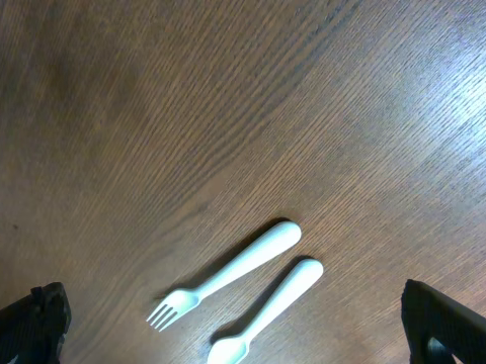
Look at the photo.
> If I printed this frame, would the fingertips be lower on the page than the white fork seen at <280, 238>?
yep
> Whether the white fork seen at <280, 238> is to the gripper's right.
yep
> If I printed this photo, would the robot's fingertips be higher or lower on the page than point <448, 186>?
lower
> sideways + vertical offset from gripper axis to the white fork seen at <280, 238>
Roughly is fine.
right: 4 centimetres; down: 7 centimetres
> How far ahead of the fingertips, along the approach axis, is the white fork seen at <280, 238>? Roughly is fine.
approx. 13 centimetres
